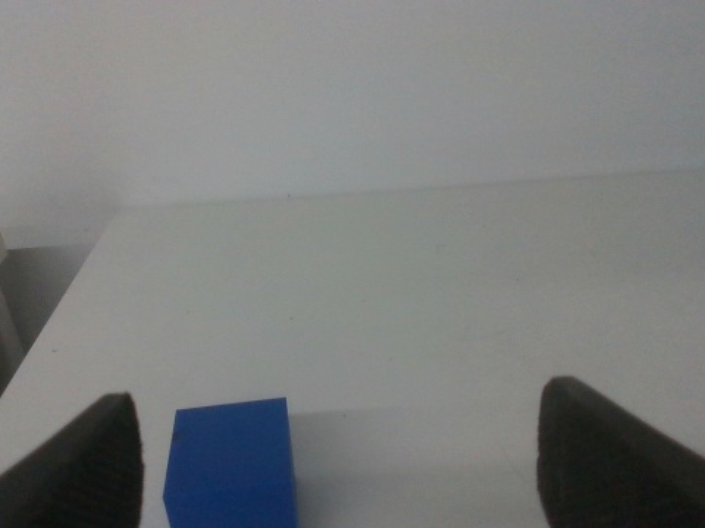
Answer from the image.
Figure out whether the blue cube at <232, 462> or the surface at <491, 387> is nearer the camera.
The blue cube at <232, 462>.
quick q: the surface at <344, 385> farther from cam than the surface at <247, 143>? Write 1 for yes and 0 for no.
0
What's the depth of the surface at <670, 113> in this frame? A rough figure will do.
63 centimeters.
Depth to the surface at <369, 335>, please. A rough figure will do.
44 centimeters.
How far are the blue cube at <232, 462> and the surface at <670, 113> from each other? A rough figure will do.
54 centimeters.
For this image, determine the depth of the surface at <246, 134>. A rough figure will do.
62 centimeters.
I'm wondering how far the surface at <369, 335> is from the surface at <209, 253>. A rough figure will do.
19 centimeters.
